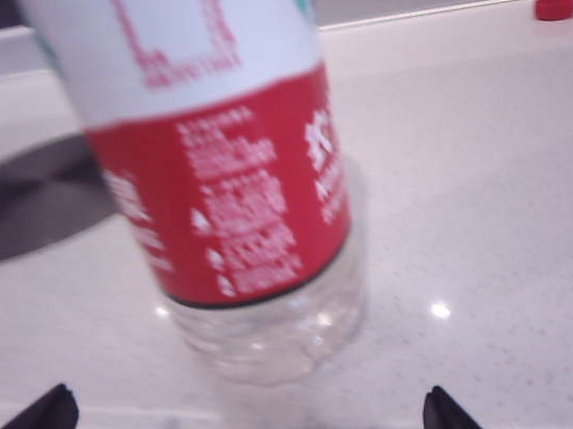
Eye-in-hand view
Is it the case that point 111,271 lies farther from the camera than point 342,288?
Yes
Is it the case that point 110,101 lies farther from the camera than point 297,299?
No
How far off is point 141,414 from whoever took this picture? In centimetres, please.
15.0 cm
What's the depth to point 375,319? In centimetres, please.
16.3 cm
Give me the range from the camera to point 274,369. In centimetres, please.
14.5 cm
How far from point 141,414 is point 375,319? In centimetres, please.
8.1 cm
